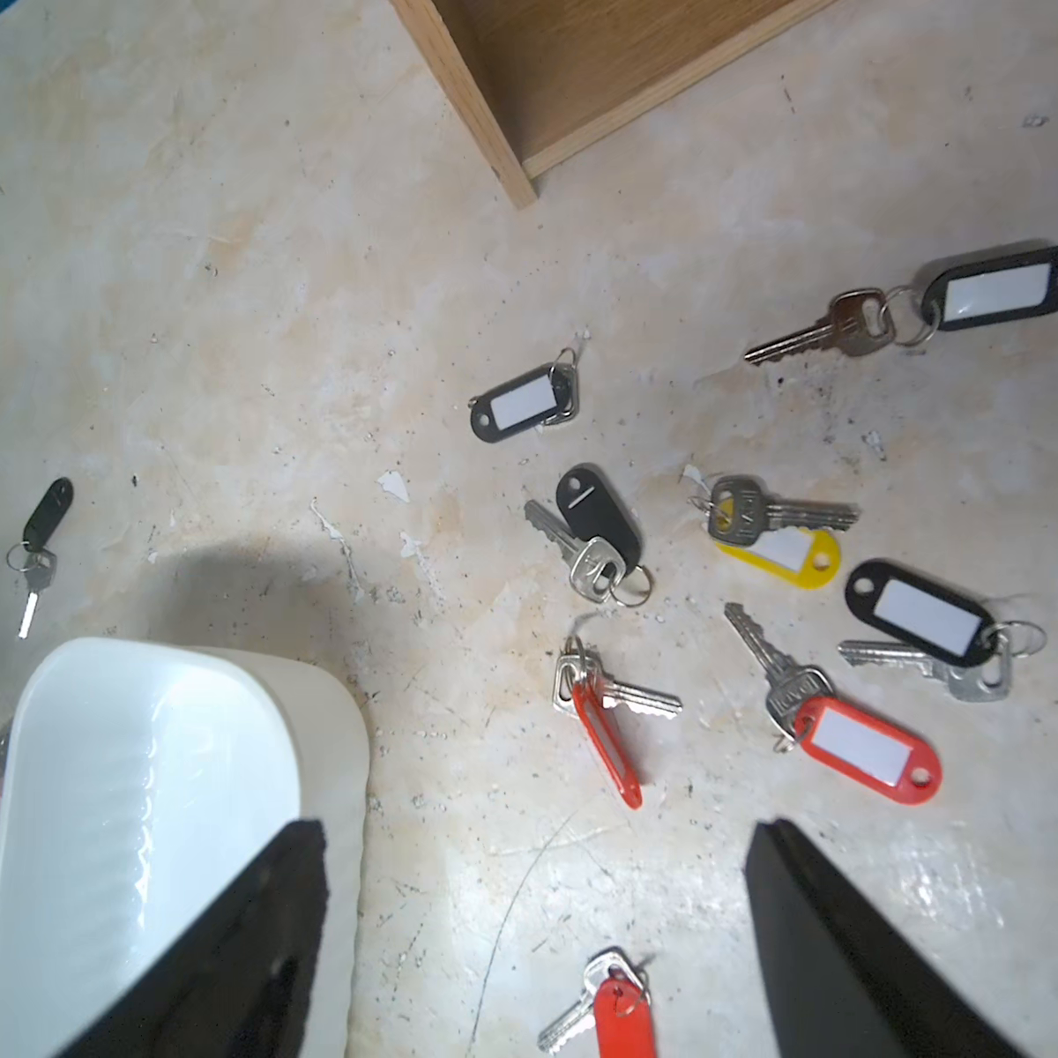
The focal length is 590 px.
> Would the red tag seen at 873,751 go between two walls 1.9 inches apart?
Yes.
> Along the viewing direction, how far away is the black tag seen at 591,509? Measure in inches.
10.0
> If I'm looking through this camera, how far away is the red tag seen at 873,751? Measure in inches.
8.3
